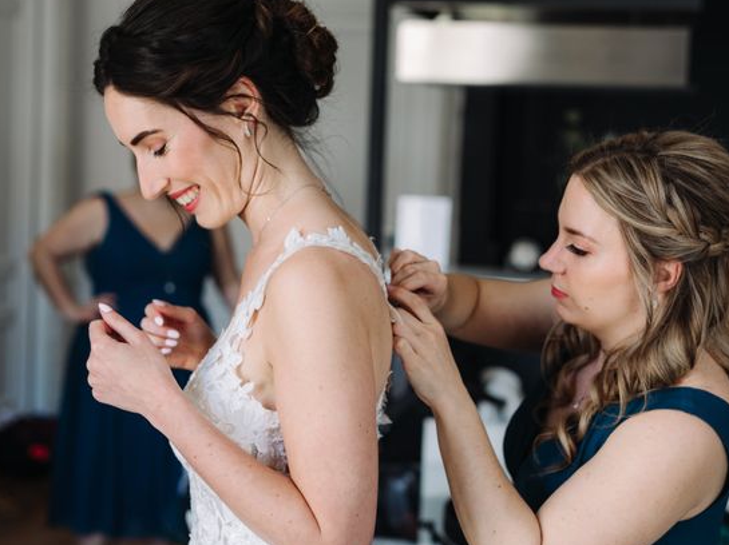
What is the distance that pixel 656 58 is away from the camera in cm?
469

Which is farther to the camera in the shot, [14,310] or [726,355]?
[14,310]

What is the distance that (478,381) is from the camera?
3.78m

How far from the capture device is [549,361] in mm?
1865

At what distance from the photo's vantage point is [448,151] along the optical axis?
21.2 feet

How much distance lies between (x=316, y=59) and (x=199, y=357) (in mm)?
546

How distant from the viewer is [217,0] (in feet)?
4.51

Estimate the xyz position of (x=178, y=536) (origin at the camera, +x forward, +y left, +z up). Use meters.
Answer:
(2.74, 0.45, -0.64)

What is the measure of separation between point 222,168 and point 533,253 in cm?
443

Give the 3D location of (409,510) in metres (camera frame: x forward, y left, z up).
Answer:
(2.81, -0.11, -0.59)

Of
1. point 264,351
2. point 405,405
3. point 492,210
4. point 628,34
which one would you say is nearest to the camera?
point 264,351

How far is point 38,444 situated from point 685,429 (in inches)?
171

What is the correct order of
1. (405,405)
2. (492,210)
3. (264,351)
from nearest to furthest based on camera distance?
(264,351)
(405,405)
(492,210)

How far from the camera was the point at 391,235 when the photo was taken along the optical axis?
15.2 ft

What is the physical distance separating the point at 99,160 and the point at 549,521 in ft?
15.5

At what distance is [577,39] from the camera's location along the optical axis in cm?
475

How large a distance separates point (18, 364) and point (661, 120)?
4.23 meters

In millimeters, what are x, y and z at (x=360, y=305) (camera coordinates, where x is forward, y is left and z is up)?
(1338, 5, -39)

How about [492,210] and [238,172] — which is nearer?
[238,172]

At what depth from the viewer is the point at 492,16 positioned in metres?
4.73

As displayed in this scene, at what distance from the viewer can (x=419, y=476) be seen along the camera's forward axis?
2812 millimetres

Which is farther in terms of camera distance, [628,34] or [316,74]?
[628,34]

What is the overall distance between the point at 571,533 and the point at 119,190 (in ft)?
15.3
